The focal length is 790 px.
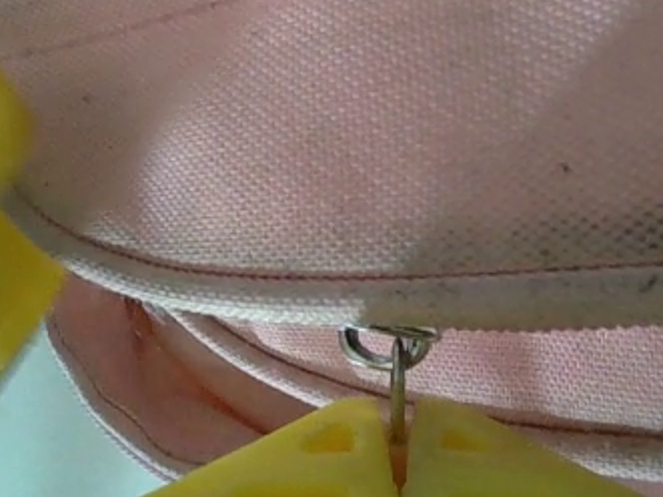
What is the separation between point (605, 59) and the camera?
72 mm

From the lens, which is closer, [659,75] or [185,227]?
[659,75]

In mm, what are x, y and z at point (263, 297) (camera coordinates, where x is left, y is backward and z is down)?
(7, -89, 5)

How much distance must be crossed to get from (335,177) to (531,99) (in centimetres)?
2.2

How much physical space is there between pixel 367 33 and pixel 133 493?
204 mm

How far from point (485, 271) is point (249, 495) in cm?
3.1

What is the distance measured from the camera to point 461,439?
0.084 m

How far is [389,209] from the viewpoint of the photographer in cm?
8.2

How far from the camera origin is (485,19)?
7.5 centimetres

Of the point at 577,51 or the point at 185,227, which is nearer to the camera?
the point at 577,51

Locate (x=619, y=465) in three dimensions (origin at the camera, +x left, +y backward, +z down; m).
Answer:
(-0.037, -0.102, 0.028)

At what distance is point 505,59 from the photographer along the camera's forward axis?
0.075 metres

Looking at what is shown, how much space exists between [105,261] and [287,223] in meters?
0.027

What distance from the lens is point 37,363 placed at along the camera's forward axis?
25.6 cm

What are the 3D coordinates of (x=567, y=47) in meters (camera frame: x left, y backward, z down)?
(-0.023, -0.073, -0.019)

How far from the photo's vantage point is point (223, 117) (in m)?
0.088

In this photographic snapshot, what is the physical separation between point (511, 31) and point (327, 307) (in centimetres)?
3.5

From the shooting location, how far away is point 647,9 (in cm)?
6.9

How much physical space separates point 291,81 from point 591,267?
0.120 feet

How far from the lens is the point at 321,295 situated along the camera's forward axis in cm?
8.5
